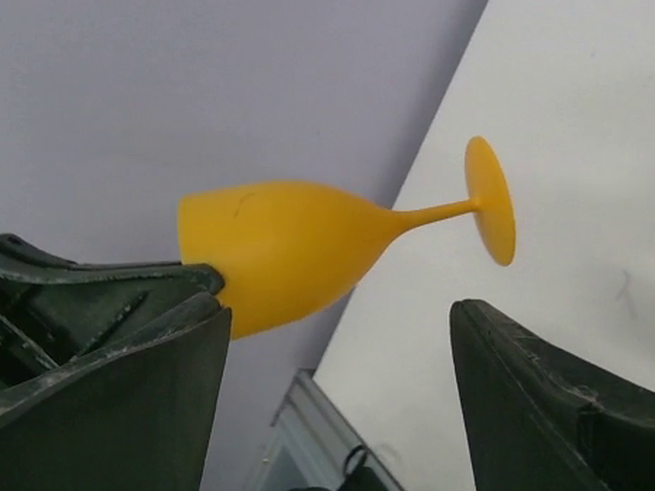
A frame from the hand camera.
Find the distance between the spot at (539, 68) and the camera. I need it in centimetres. The spot at (539, 68) lies at roughly 56.7 cm from the camera.
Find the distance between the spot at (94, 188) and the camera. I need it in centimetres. The spot at (94, 188) lies at roughly 56.8 cm from the camera.
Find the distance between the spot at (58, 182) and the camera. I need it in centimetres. The spot at (58, 182) lies at roughly 55.2 cm from the camera.
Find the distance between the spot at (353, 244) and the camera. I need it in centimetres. The spot at (353, 244) lies at roughly 29.4 cm from the camera.
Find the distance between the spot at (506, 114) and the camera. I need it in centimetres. The spot at (506, 114) lies at roughly 58.5 cm from the camera.
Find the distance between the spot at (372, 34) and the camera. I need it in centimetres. The spot at (372, 34) lies at roughly 64.9 cm from the camera.
